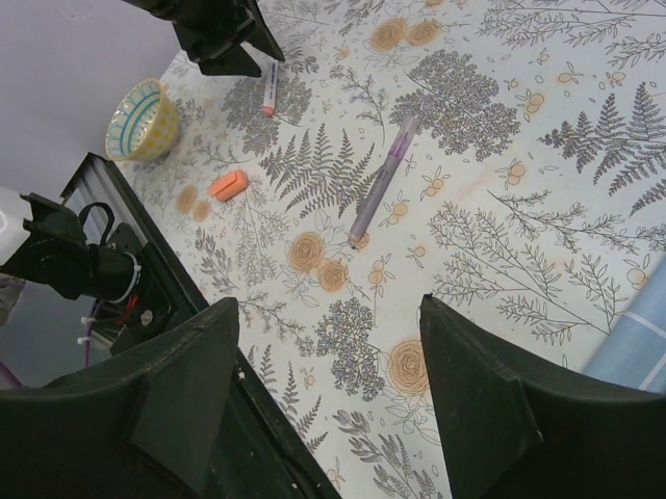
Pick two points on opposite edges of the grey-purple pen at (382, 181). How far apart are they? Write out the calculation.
True span ≈ 12.8 cm
Edges: (351, 244), (414, 117)
Apparent span = √((414 - 351)² + (244 - 117)²) = 142 px
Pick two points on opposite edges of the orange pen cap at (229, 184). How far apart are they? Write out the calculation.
True span ≈ 4.7 cm
Edges: (211, 195), (246, 175)
Apparent span = √((246 - 211)² + (195 - 175)²) = 40 px
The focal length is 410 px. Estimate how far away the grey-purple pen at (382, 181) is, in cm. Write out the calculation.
Depth = focal length × true span / apparent span = 410 × 12.8 / 142 = 37.0 cm
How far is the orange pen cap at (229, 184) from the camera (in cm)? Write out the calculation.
Depth = focal length × true span / apparent span = 410 × 4.7 / 40 = 48.2 cm
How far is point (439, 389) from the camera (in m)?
0.12
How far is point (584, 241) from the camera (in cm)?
26.4
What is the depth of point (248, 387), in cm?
37.7
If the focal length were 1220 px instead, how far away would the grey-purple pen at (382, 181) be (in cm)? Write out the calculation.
Depth = focal length × true span / apparent span = 1220 × 12.8 / 142 = 110.0 cm
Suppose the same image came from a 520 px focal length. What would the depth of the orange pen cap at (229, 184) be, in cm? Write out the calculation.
Depth = focal length × true span / apparent span = 520 × 4.7 / 40 = 61.1 cm
